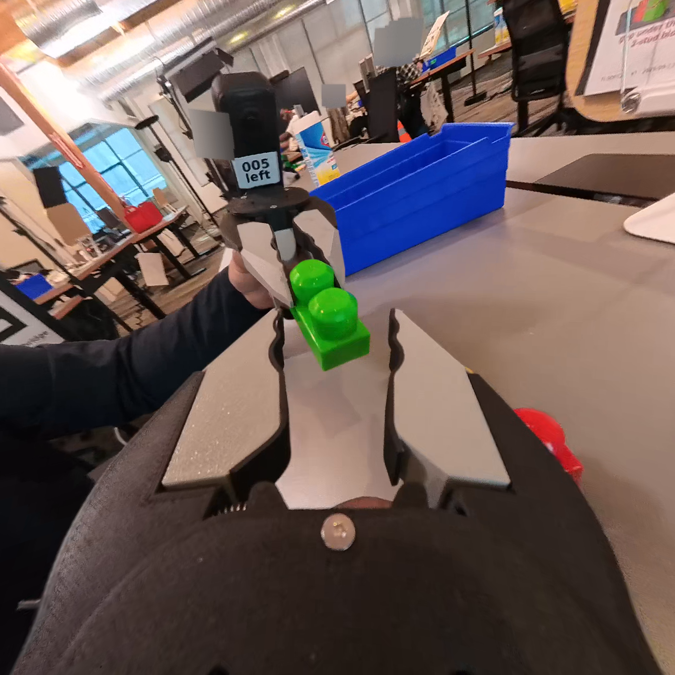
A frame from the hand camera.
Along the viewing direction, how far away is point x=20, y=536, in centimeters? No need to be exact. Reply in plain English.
Roughly 28 centimeters from the viewpoint.

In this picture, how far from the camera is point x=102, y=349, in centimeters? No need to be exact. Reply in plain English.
Depth: 37 centimeters.

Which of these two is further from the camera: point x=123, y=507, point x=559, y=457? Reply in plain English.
That's point x=559, y=457.

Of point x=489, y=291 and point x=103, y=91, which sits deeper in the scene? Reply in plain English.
Point x=103, y=91 is deeper.

